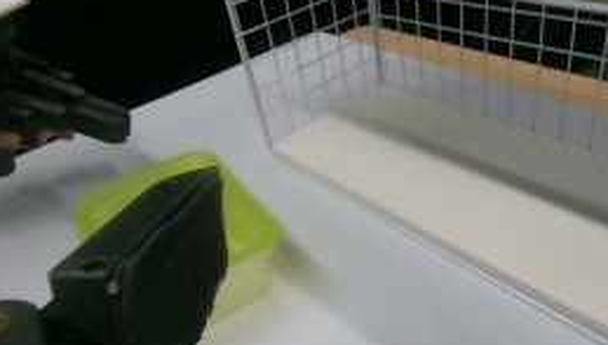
Q1. So how far away from us is the point at <456, 174> in this picture, in centimeters?
A1. About 39.8 centimeters from the camera.

Q2. how far away is the point at <409, 111> from the camera in this shot
Give it in centimeters.
A2. 49.5 centimeters, roughly.

Q3. Compute the norm of the vector from the point at <409, 111> to the point at <416, 285>. Give it in centimeters.
A3. My estimate is 21.2 centimeters.

Q4. Say whether the point at <250, 303> is located less than 80 centimeters from the camera that shot this. Return a boolean.
A4. true

Q5. Please determine how far apart the point at <250, 303> and the point at <350, 294> are. Give it in centimeters.
A5. 6.9 centimeters

Q6. From the camera's point of view, is the point at <552, 109> or the point at <416, 285> farther away?
A6. The point at <552, 109>, it's more distant.

Q7. If you measured from the camera, would the point at <409, 57> or the point at <350, 294> be closer?
A7. The point at <350, 294>, I think.

